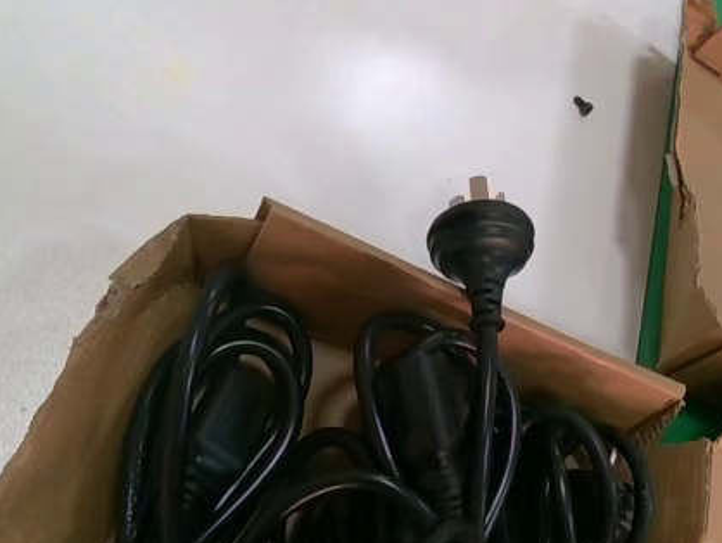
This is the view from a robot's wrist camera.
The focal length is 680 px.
Q1. Along the camera's depth axis, how much farther is the surface at <370, 175> than the box wall at <341, 274> (meters)? No need to be exact.
A1. 0.09 meters.

Q2. Along the camera's depth axis, how much farther is the surface at <361, 66> than the plug at <477, 230> (meters)? No need to be exact.
A2. 0.13 meters.

Q3. Along the camera's depth axis, how much farther is the surface at <612, 415> than the surface at <156, 511> (meters)? No need to be exact.
A3. 0.07 meters.

